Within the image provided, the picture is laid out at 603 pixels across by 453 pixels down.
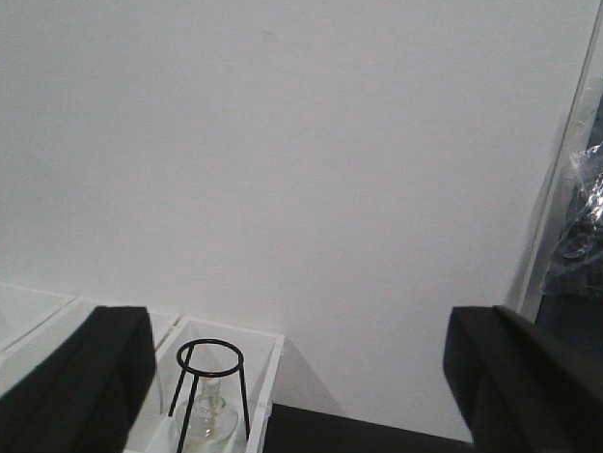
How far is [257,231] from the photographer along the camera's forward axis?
0.678 metres

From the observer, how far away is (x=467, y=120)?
61.8 centimetres

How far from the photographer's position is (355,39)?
60.3 cm

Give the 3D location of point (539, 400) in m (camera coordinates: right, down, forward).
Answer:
(0.040, 0.030, 0.083)

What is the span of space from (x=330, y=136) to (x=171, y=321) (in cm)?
34.8

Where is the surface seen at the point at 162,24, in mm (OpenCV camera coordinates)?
(-180, -261, 617)

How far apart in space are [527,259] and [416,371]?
0.222 metres

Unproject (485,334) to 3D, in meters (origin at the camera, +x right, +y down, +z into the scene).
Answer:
(0.038, 0.022, 0.100)

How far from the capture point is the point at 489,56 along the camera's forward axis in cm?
59.6

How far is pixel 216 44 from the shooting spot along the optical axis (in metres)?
0.619

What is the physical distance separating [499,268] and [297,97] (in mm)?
359

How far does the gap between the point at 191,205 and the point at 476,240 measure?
39.6 centimetres

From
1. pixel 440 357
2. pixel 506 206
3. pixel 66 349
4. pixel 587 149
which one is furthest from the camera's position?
pixel 440 357

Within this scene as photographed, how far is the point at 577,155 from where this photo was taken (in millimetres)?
595

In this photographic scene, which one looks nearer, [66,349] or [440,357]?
[66,349]

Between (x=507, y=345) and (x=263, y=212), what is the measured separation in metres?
0.582

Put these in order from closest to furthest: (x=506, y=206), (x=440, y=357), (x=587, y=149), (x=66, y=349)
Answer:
(x=66, y=349) < (x=587, y=149) < (x=506, y=206) < (x=440, y=357)

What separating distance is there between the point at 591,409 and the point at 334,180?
1.920 feet

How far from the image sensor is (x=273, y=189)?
2.171 ft

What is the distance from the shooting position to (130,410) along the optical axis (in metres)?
0.101

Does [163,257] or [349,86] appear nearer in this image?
[349,86]

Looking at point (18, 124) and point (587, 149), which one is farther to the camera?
point (18, 124)

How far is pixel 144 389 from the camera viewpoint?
10.9 cm
